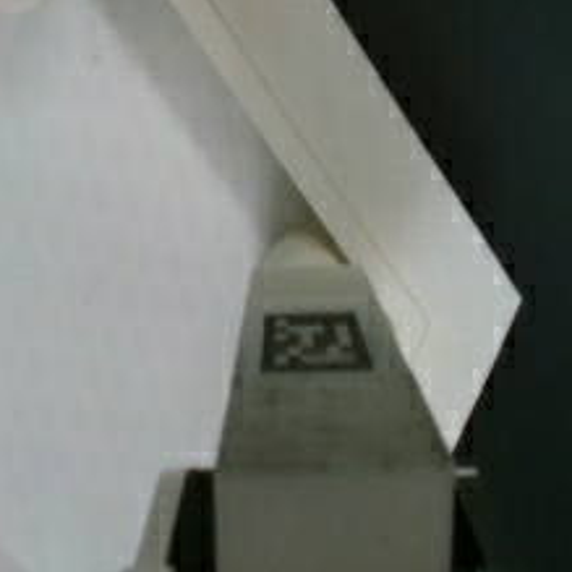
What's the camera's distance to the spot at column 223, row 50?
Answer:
0.109 m
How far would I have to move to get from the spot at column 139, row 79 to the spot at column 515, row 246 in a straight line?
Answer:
0.133 m
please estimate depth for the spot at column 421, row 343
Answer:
0.121 m
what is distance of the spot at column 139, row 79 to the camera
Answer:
0.132 m
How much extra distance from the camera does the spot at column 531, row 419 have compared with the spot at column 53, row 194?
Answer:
0.020 m
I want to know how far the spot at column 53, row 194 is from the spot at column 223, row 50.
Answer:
0.067 m
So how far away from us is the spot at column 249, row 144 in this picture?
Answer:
0.137 m
